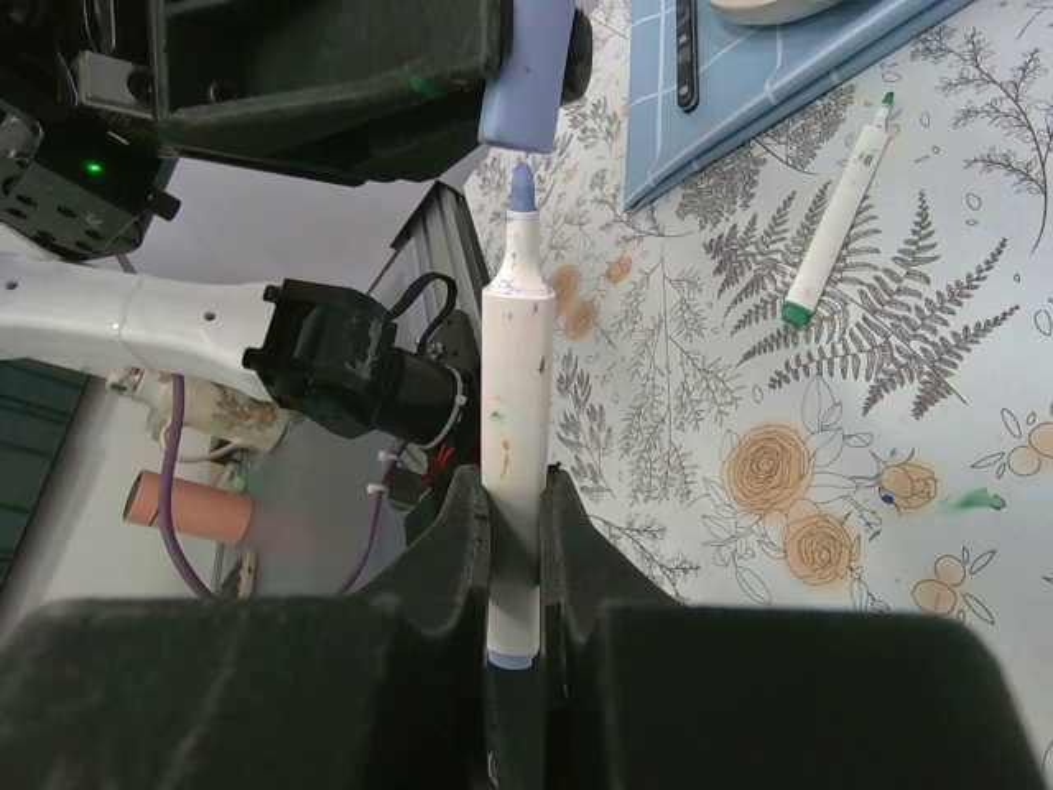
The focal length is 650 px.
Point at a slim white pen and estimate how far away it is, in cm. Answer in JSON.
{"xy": [802, 300], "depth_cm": 27.6}
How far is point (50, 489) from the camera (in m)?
2.170
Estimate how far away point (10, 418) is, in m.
2.179
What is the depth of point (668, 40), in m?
0.436
